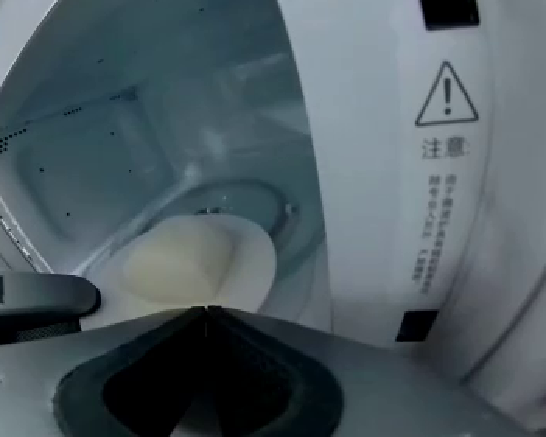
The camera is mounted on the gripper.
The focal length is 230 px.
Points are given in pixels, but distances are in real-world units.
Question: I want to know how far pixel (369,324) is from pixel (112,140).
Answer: 35.1cm.

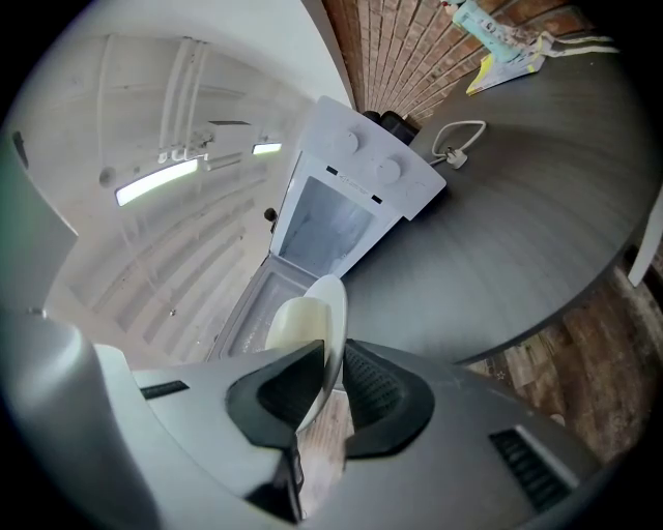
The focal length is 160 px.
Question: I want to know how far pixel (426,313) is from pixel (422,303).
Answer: 1.6cm.

